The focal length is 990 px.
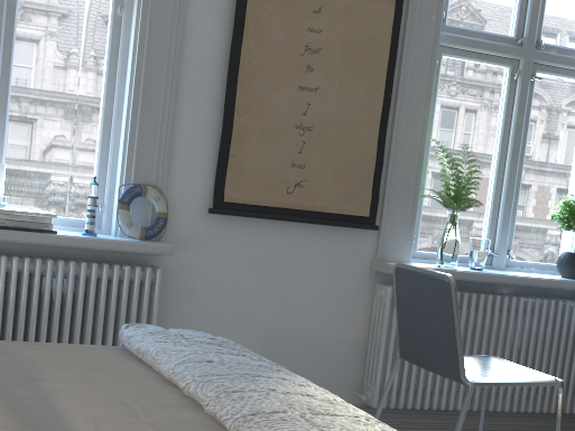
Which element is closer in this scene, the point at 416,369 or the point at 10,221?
the point at 10,221

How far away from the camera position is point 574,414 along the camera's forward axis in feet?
16.1

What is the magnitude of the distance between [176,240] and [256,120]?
0.60 m

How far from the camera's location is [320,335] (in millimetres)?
4383

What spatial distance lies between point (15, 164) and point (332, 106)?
4.40 feet

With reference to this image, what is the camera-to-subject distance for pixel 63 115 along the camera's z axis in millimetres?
4025

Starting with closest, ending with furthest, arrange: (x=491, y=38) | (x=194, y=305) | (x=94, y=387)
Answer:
(x=94, y=387)
(x=194, y=305)
(x=491, y=38)

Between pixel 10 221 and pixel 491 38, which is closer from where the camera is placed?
pixel 10 221

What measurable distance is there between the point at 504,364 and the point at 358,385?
910mm

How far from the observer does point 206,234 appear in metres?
4.15

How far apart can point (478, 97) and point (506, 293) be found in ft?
3.07

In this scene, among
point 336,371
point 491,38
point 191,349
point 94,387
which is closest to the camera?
point 94,387

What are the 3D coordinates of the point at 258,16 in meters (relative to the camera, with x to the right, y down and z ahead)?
(-0.12, -0.81, 4.13)

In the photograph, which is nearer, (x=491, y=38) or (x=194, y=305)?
(x=194, y=305)

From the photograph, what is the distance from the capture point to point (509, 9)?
4774mm

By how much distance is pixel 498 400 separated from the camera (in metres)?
4.60

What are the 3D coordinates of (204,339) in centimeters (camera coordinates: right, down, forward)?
(-22, 33, 261)

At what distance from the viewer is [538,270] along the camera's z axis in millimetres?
4900

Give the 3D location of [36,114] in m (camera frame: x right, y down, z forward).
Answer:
(-1.00, -0.40, 3.98)

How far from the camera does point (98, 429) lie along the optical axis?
68.5 inches

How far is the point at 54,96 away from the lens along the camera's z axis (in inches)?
158

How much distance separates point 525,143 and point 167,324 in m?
1.96

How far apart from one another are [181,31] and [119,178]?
2.09 feet
